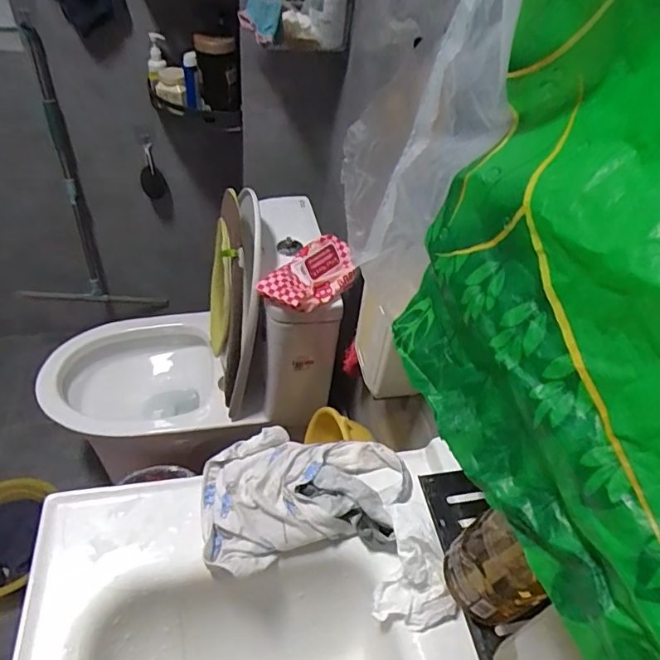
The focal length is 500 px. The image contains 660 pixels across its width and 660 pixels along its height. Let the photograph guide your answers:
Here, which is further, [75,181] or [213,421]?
[75,181]

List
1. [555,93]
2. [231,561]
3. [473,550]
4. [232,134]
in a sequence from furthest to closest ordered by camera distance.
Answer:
[232,134] → [231,561] → [473,550] → [555,93]

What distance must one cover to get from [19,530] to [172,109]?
1053 mm

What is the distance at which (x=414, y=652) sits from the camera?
518mm

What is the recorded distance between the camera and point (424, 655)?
0.513 meters

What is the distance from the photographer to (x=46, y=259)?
1443mm

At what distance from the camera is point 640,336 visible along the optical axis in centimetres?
16.2

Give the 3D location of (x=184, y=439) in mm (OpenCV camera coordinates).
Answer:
(-327, 245, 1114)

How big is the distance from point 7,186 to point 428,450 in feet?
4.190

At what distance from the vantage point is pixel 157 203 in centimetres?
142.6

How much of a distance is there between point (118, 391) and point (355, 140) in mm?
1204

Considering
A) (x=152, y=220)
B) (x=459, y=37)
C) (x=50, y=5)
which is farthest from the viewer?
(x=152, y=220)

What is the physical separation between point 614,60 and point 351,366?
80.7 centimetres

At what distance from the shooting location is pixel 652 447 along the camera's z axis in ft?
0.519

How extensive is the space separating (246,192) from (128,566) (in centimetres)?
72.1

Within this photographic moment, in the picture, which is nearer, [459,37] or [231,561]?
[459,37]

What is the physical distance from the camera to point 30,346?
1.693 metres

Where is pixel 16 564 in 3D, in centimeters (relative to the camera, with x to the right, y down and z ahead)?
(-73.9, 55.3, 117.3)

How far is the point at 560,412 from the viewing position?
185 mm

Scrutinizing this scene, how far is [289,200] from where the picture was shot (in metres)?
1.158

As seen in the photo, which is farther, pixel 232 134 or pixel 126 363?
pixel 126 363

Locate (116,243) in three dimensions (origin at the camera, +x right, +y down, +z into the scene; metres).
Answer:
(-0.661, -0.268, 1.538)

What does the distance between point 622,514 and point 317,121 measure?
1.189m
